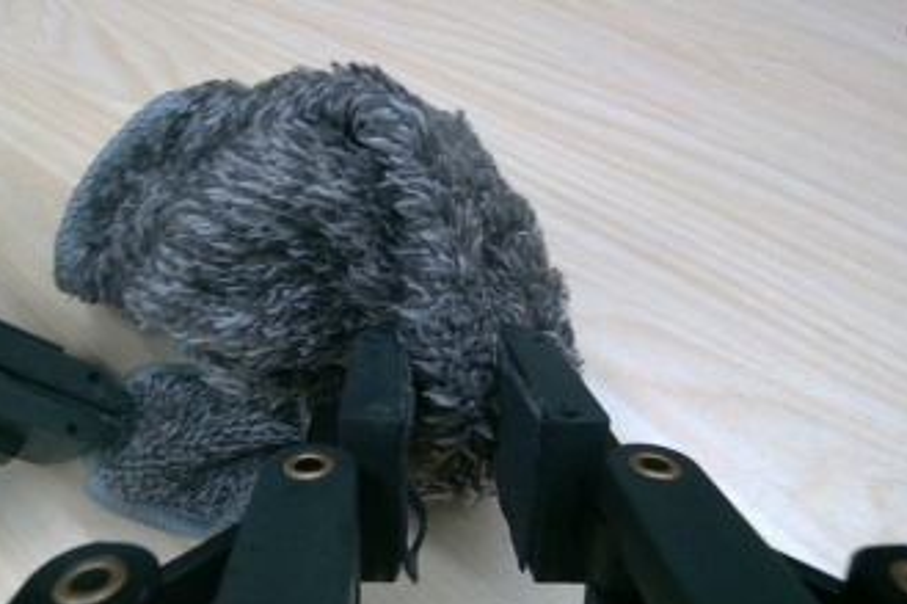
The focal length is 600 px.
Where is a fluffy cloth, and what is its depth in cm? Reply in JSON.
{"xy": [296, 213], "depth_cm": 10.1}
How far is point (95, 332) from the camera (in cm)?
18.2
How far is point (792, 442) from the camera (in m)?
0.167
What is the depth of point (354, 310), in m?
0.109
